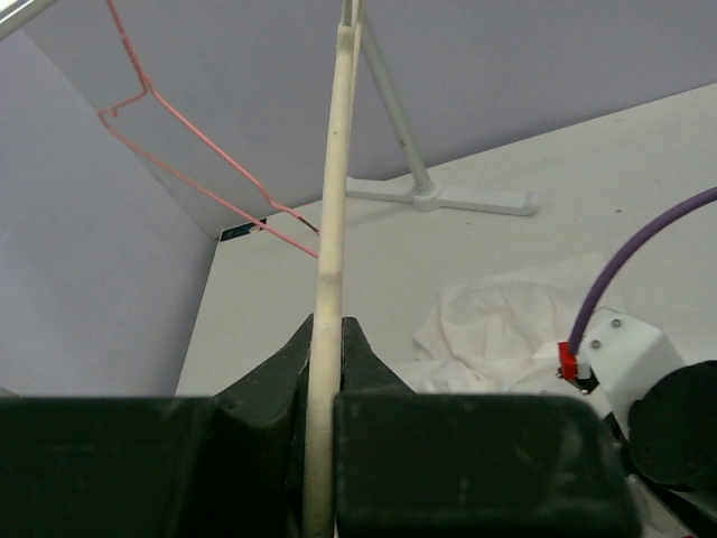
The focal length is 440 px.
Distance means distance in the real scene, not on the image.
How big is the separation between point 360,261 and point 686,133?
1.722ft

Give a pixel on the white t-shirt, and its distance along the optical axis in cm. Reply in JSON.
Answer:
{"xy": [503, 319], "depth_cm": 57.2}

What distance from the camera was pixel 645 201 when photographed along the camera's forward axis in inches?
23.67

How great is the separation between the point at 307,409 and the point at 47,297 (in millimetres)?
631

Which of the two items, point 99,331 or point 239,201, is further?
point 239,201

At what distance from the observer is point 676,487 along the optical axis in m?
0.183

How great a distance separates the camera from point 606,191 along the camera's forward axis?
635 millimetres

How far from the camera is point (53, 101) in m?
0.650

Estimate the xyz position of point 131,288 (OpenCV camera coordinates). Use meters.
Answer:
(-0.359, 0.025, 0.719)

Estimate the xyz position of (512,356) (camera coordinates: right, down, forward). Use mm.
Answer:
(199, 103, 538)

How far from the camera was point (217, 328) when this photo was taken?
0.767 m

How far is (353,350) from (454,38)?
675 mm

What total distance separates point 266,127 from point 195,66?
14.5 centimetres

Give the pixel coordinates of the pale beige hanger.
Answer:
(335, 168)

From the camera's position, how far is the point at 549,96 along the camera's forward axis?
0.716m

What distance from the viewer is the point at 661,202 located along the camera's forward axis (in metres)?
0.591

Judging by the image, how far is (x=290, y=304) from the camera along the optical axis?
2.417 feet

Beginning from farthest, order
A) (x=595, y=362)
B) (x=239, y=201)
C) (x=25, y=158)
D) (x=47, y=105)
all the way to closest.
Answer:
(x=239, y=201) → (x=47, y=105) → (x=25, y=158) → (x=595, y=362)

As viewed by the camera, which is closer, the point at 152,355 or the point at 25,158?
the point at 25,158
